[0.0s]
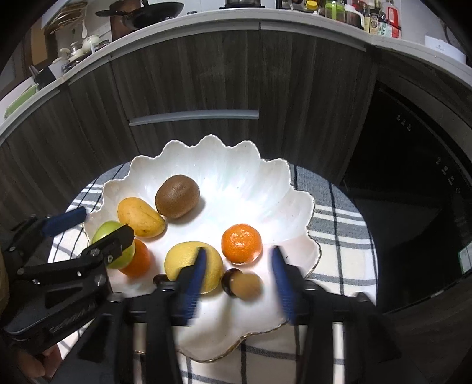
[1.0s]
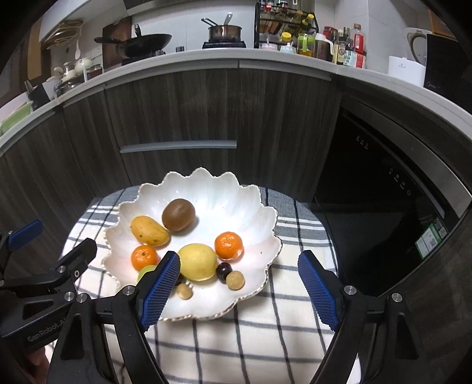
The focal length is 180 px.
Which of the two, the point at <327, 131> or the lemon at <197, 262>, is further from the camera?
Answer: point at <327, 131>
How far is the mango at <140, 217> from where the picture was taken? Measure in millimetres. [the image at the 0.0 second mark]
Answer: 212
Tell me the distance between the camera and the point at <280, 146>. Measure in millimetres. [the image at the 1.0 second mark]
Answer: 743
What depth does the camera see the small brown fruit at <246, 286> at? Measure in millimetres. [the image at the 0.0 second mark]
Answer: 159
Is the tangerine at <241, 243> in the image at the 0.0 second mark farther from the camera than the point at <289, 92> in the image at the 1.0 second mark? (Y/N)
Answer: N
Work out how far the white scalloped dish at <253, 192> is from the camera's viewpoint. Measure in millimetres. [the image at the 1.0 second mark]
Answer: 322
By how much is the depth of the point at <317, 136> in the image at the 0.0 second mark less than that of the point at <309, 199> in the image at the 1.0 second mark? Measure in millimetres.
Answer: 303
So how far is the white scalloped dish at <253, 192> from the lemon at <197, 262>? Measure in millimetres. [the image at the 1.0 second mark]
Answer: 156
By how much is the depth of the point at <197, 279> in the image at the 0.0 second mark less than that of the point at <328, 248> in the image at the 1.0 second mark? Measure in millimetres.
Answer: 227
